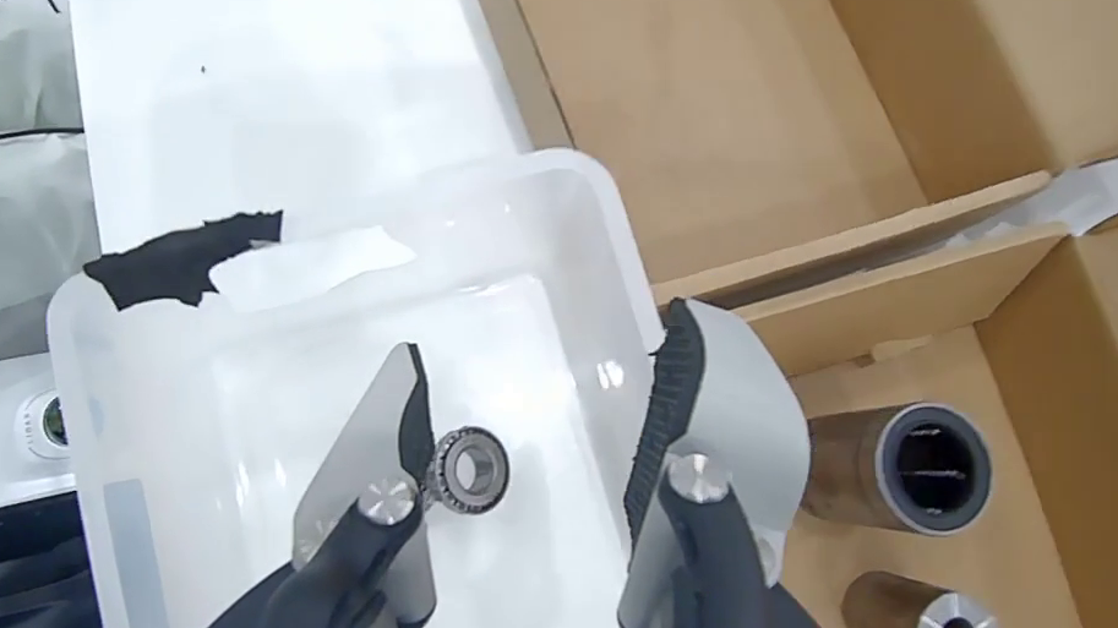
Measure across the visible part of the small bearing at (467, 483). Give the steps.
Physical size ≈ 3.7 cm
Endpoints: (460, 513), (480, 429)
Size in pixels = sqrt((480 - 460)^2 + (513 - 429)^2) = 86 px
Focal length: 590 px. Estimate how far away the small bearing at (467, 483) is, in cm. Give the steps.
Depth = focal length * physical size / size in pixels = 590 * 3.7 / 86 = 25.4 cm
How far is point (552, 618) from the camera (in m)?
0.267
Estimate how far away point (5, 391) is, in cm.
50.0
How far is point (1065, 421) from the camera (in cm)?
26.2
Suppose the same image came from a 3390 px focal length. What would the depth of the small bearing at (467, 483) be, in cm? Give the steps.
Depth = focal length * physical size / size in pixels = 3390 * 3.7 / 86 = 145.8 cm
